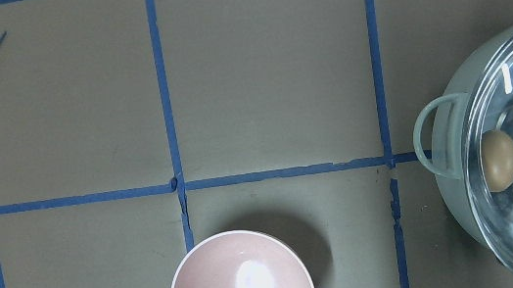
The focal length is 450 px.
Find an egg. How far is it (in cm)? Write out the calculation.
Position in the image: (499, 151)
Opposite edges: (499, 130), (499, 191)
Size in pixels = 191 - 130 = 61 px
True size ~ 5.7 cm
Distance from the camera = focal length * true size / size in pixels = 450 * 5.7 / 61 = 42.0 cm
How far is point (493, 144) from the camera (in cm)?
42.1
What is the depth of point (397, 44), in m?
0.491
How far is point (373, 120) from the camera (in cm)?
50.1
